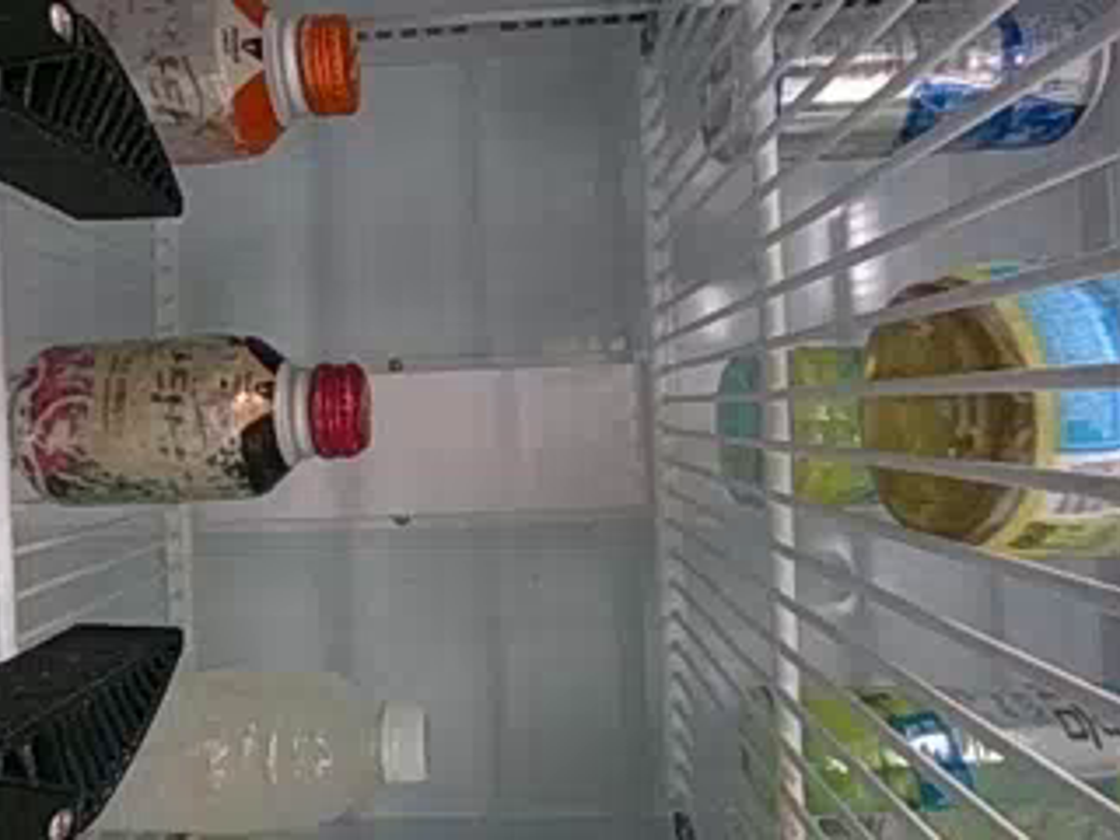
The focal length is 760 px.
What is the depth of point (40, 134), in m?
0.130
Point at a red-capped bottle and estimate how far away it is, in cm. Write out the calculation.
Location: (183, 418)
Edge pixels: (11, 430), (367, 408)
Apparent size = √((367 - 11)² + (430 - 408)²) = 357 px
Real size ≈ 13.2 cm
Depth = focal length × real size / apparent size = 760 × 13.2 / 357 = 28.1 cm
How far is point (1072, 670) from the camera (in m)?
0.441
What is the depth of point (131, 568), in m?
0.413
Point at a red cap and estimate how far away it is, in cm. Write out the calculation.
Location: (337, 379)
Edge pixels: (339, 365), (339, 456)
Apparent size = 456 - 365 = 91 px
Real size ≈ 3.5 cm
Depth = focal length × real size / apparent size = 760 × 3.5 / 91 = 29.2 cm
